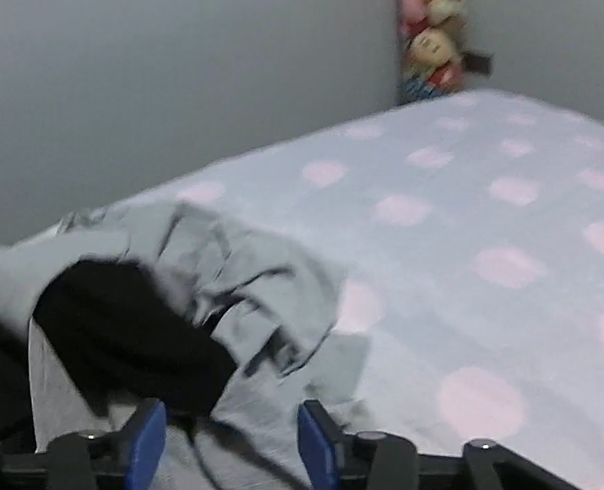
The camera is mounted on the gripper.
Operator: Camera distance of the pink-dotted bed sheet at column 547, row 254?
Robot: 50.4 cm
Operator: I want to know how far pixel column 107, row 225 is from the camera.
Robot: 44.8 cm
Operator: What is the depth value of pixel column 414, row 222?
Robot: 56.0 cm
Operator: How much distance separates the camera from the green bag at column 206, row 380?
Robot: not visible
